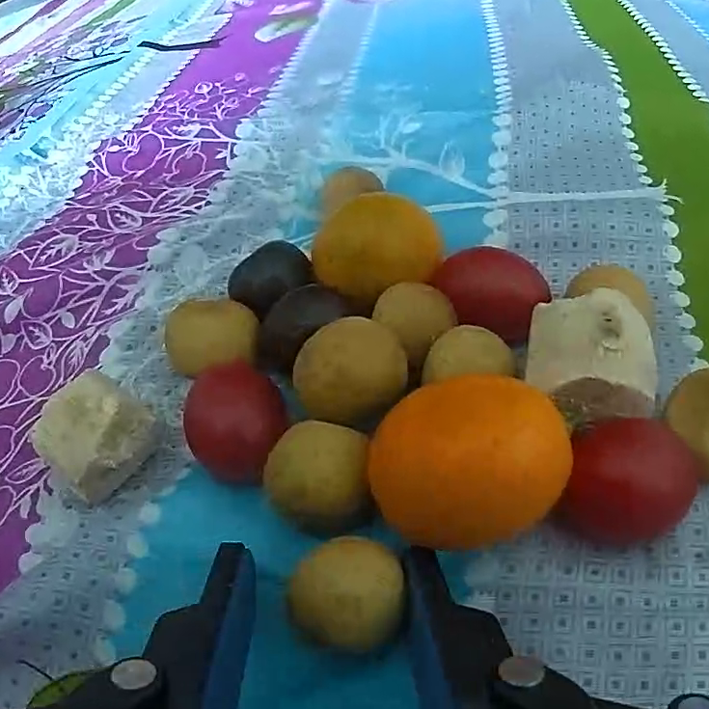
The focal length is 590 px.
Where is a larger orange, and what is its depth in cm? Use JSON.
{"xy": [471, 461], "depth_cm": 10.1}
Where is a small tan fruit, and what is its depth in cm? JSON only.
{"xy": [347, 593], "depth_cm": 10.4}
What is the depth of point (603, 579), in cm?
10.9
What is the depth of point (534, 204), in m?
0.182
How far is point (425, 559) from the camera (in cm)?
11.0
